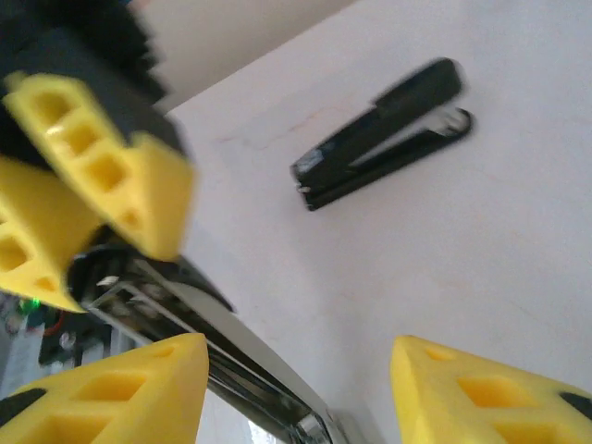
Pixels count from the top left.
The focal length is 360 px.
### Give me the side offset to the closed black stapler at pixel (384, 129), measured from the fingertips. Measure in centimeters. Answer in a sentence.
The lateral move that lines the hand up with the closed black stapler at pixel (384, 129) is 6.4 centimeters right.

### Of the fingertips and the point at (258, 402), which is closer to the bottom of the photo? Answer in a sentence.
The point at (258, 402) is nearer the bottom of the photo than the fingertips.

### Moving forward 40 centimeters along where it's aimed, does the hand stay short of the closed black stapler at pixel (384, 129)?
No.

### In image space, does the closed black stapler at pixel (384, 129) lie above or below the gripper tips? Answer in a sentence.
In the picture, the closed black stapler at pixel (384, 129) is above the gripper tips.

